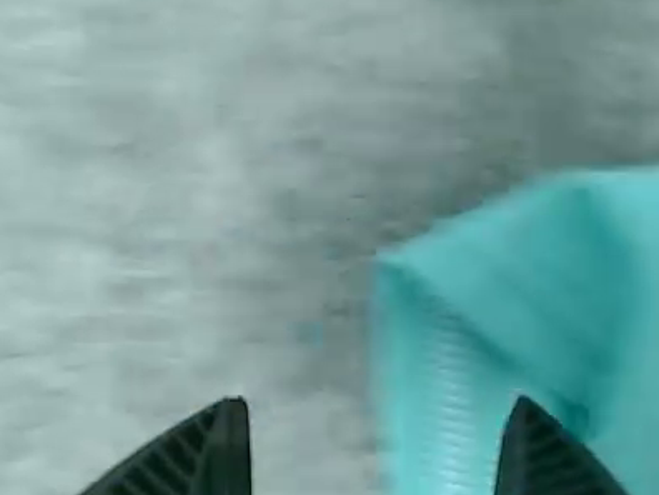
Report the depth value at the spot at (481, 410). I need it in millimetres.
155
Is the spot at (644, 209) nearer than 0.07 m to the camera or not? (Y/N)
N
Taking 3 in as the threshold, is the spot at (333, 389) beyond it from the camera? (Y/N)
Y
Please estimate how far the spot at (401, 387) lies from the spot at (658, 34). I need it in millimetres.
88
